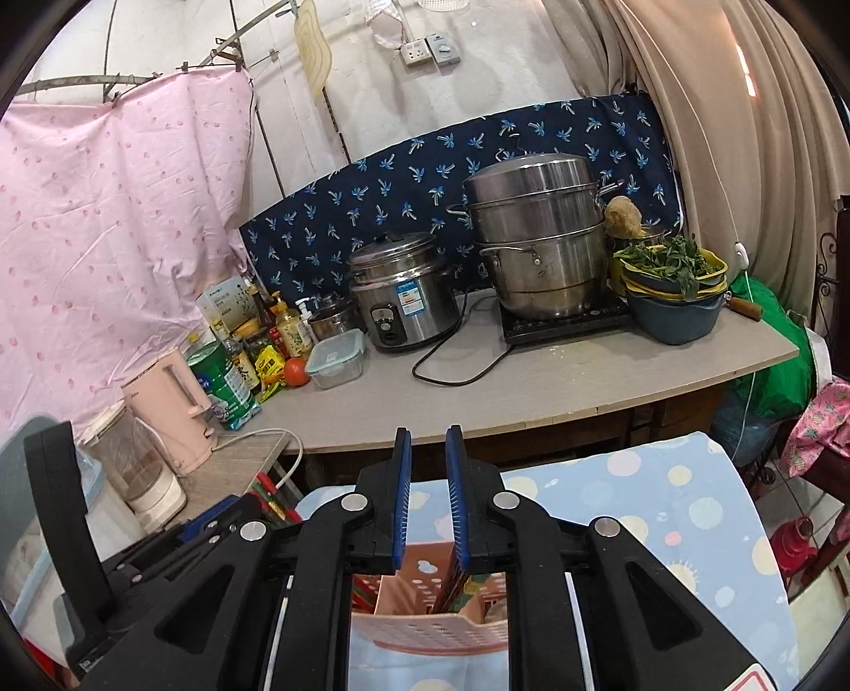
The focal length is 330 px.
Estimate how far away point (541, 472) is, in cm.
41.3
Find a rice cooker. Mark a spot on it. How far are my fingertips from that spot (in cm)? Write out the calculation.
Where the fingertips would meet: at (430, 448), depth ≈ 12.9 cm
Rice cooker: at (399, 286), depth ≈ 72.1 cm
Forward = object depth - fingertip depth = 72.1 - 12.9 = 59.2 cm
Right of the fingertips ≈ -6.2 cm
Down from the fingertips ≈ -19.4 cm
Distance = √(forward² + right² + down²) = √(59.2² + (-6.2)² + (-19.4)²) = 62.6 cm
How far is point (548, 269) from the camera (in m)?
0.564
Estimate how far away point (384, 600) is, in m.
0.212
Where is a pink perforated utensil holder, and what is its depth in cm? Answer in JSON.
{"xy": [399, 624], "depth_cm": 18.2}
